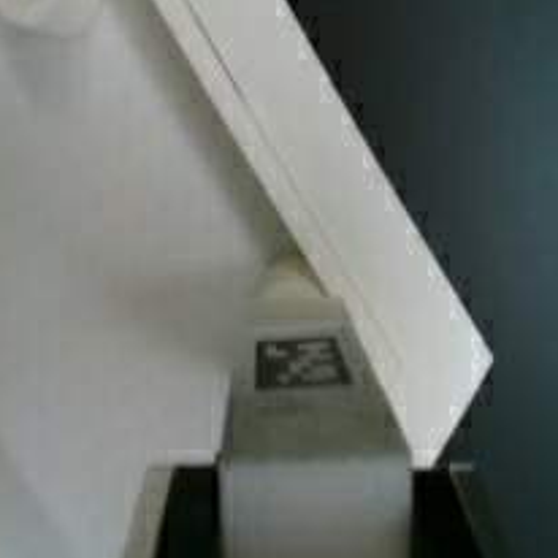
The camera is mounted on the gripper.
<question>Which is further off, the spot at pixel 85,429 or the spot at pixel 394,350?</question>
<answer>the spot at pixel 85,429</answer>
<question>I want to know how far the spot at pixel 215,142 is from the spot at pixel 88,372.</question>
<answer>~2.9 inches</answer>
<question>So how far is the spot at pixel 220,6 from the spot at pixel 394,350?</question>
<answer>~3.2 inches</answer>
